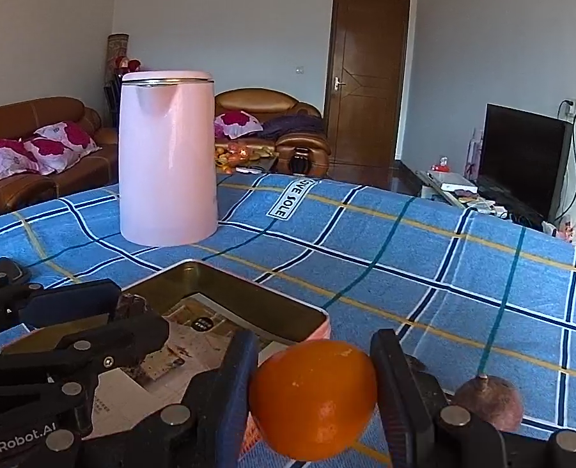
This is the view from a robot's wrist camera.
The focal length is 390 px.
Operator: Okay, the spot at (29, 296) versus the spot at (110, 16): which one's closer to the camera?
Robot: The spot at (29, 296).
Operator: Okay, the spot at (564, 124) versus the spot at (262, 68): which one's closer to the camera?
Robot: The spot at (564, 124).
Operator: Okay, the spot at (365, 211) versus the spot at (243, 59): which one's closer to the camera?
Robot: The spot at (365, 211).
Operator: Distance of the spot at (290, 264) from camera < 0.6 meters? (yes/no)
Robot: Yes.
